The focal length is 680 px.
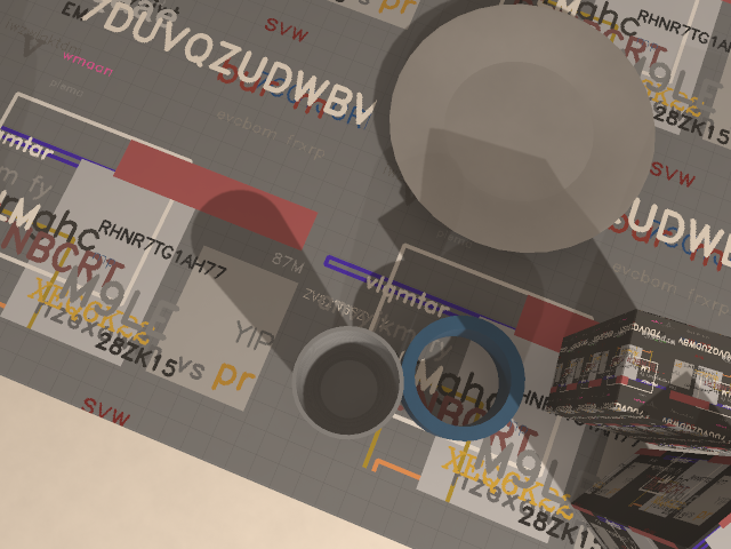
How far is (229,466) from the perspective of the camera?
564 millimetres

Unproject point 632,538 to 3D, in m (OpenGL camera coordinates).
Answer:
(0.177, -0.175, -0.453)

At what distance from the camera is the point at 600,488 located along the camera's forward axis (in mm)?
545

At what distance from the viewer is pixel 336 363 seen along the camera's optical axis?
0.58 meters

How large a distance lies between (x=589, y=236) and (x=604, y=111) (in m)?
0.12

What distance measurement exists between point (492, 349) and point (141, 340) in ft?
0.98

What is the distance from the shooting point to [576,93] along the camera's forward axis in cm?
63.5

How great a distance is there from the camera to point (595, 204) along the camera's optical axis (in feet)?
1.98

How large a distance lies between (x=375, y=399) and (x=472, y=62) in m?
0.32

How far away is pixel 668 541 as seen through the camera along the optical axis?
387 mm

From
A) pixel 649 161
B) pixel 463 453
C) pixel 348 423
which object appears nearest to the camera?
pixel 348 423

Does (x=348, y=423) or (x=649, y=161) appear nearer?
(x=348, y=423)

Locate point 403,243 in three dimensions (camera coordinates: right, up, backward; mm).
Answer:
(34, 28, -606)

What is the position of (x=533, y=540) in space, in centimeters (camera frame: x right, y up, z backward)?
(13.7, -21.6, -55.6)

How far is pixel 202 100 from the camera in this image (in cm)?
63.2

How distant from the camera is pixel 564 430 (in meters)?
0.57

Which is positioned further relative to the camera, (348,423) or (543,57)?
(543,57)

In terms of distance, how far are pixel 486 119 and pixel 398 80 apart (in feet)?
0.29

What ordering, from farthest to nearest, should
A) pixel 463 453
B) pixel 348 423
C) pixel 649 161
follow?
pixel 649 161, pixel 463 453, pixel 348 423

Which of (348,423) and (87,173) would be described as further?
(87,173)

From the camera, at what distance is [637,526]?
16.99 inches

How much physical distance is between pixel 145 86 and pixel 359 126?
202 millimetres

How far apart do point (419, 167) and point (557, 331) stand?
0.615ft
